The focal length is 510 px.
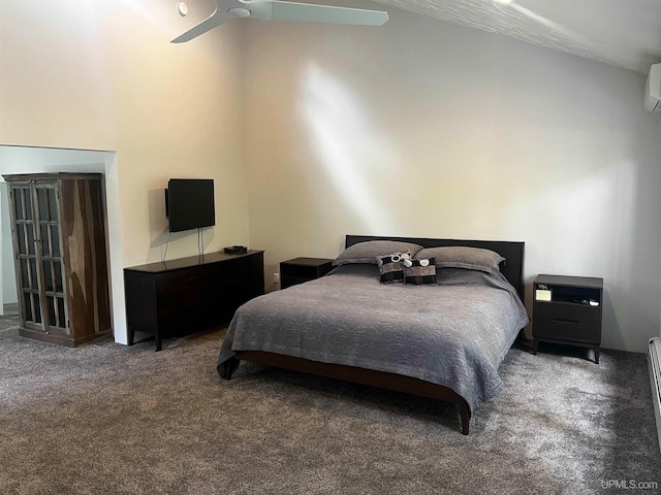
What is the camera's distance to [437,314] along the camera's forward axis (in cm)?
337

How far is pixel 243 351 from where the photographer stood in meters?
3.72

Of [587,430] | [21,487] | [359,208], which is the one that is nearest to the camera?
[21,487]

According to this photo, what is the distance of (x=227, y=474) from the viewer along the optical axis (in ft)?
8.52

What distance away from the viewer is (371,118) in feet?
17.4

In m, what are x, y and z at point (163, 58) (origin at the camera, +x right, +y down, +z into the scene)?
(-1.63, -1.85, 4.94)

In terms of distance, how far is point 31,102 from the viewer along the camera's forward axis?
3.93 m

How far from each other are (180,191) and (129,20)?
1.61 metres

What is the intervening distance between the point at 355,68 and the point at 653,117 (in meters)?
2.79

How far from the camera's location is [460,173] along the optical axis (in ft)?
16.1

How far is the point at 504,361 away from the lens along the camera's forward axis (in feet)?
13.7

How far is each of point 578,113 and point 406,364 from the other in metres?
2.81

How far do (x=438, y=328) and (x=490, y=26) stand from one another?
269 centimetres

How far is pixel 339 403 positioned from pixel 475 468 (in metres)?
1.06

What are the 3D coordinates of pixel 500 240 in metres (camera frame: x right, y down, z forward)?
(1.60, -0.06, 4.77)

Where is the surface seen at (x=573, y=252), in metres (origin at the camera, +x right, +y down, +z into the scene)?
(2.15, 0.04, 4.48)

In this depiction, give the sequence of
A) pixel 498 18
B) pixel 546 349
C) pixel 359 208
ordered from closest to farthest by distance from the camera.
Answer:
1. pixel 498 18
2. pixel 546 349
3. pixel 359 208

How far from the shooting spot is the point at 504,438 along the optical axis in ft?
9.59

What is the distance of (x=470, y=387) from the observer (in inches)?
116

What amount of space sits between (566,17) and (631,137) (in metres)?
1.86

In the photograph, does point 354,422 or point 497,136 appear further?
point 497,136

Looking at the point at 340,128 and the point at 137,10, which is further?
the point at 340,128

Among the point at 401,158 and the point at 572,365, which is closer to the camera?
the point at 572,365
